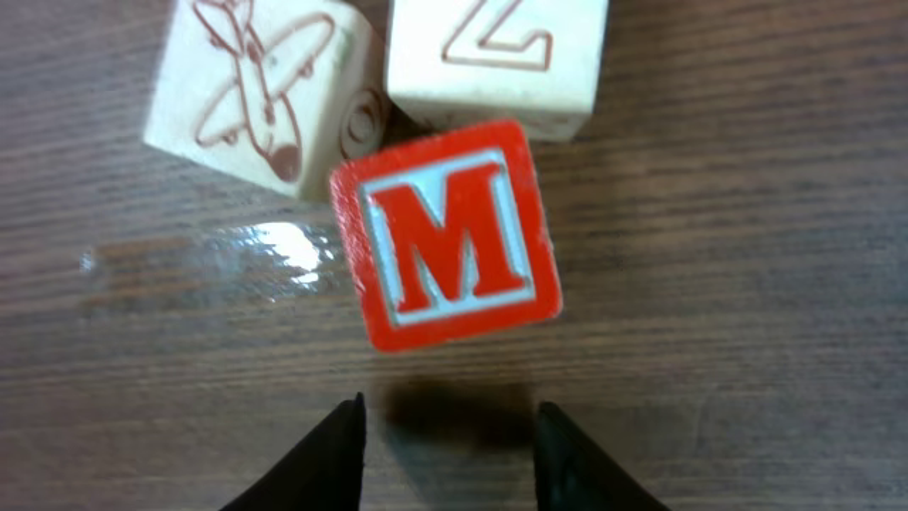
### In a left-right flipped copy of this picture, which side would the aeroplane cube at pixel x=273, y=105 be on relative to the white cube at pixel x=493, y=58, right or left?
right

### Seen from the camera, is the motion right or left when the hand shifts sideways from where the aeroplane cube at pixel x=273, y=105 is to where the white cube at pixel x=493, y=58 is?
right

